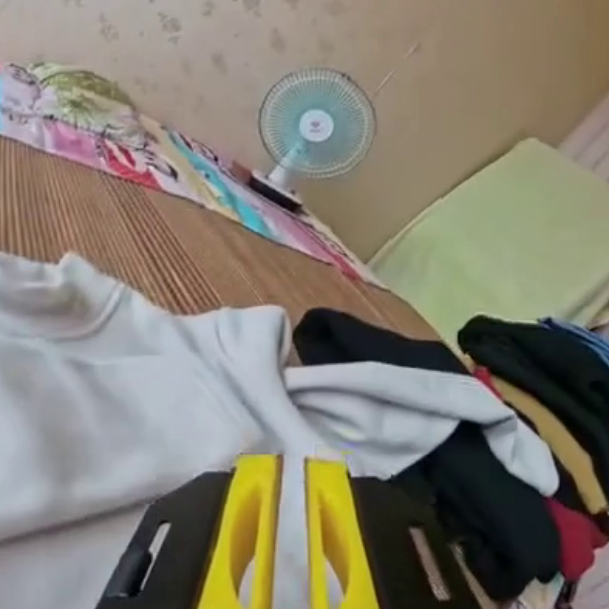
<question>Quick sanity check: the spot at (462, 272) more than 5.1 feet out from the camera? Write 1 for yes and 0 for no.</question>
<answer>1</answer>
<question>Are the camera and the spot at (27, 455) separated by more than 0.3 feet? Write 1 for yes and 0 for no.</question>
<answer>1</answer>
<question>Quick one: the spot at (530, 229) nearer the lens than the spot at (30, 469)? Write 1 for yes and 0 for no.</question>
<answer>0</answer>
